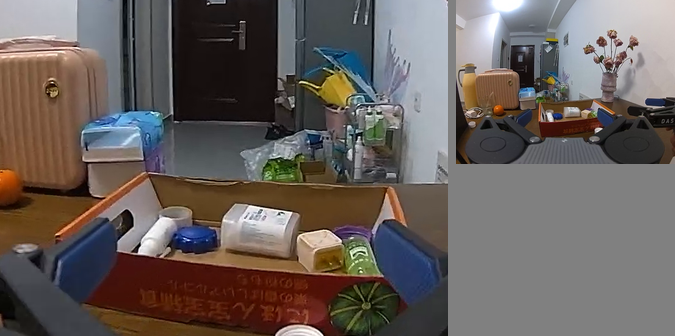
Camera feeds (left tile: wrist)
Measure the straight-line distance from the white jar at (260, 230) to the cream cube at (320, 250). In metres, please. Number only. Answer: 0.075
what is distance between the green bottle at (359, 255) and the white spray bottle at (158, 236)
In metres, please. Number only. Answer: 0.231
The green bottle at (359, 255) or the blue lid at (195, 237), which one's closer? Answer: green bottle
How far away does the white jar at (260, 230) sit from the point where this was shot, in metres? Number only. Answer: 0.509
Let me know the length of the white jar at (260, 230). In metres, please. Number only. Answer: 0.089
